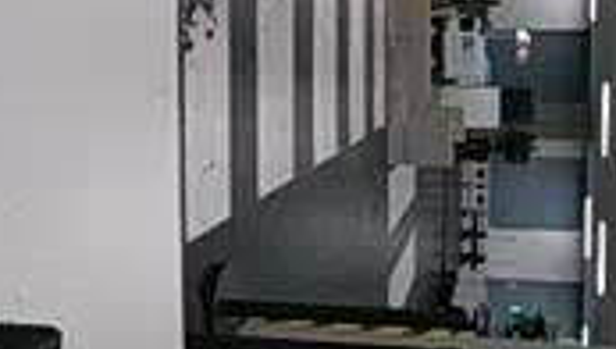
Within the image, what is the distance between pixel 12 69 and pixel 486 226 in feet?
38.338

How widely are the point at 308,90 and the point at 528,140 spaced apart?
813.8cm

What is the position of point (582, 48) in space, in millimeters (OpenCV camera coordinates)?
(4048, -1868, 11110)

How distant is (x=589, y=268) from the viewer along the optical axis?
1123.8cm

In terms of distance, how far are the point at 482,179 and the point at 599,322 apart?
2.638m

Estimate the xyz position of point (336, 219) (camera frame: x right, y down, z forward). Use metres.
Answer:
(0.178, 0.260, 4.735)

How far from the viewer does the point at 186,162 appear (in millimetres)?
2520

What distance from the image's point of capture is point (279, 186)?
352.3 centimetres

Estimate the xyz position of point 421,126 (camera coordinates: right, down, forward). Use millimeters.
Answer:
(1008, -432, 6777)

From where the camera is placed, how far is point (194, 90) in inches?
99.68

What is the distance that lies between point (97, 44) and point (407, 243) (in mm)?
7826

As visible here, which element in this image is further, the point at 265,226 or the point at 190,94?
the point at 265,226

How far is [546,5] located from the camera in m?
11.121

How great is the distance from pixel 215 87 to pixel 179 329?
2127 mm

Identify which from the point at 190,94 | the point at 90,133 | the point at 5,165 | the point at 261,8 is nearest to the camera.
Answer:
the point at 5,165

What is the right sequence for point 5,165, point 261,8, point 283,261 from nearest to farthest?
point 5,165 → point 261,8 → point 283,261

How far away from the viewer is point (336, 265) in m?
4.788

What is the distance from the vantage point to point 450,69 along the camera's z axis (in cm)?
931.7

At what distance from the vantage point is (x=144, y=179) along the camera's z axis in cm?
57.2

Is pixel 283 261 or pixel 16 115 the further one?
pixel 283 261

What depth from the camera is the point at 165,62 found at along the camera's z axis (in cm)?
59.8

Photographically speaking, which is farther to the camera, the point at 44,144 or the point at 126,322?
the point at 126,322

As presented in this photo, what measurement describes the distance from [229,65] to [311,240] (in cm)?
154.8
